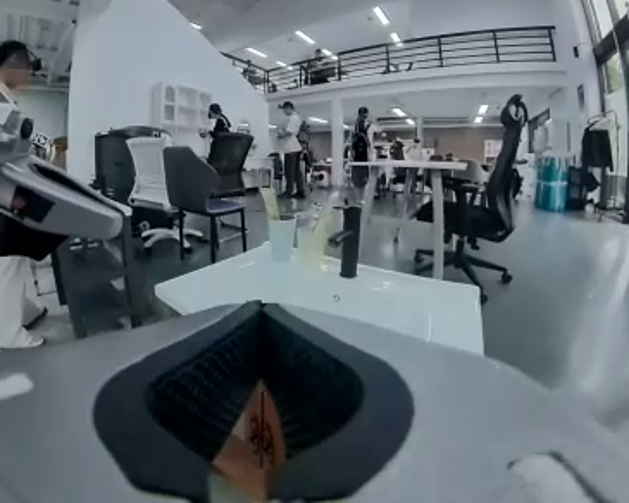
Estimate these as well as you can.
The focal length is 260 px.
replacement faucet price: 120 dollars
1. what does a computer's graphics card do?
it handles the work of drawing images and video so they can be shown on the screen.
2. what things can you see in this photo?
there's a white sink with a dark faucet, a cup, several office chairs, a table, some people and an upper level with a railing.
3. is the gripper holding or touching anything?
an orange-brown pointed piece with dark markings seems to be between its jaws
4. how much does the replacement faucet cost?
the replacement faucet costs 120 dollars.
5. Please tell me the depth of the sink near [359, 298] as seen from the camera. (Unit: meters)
0.58 metres.
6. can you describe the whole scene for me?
it's a big, bright indoor workspace with a grey floor, white walls and a railed upper level. a white sink with a dark faucet and a cup sits in front of the camera, with office chairs and a table behind it. a few people are standing around in the background.
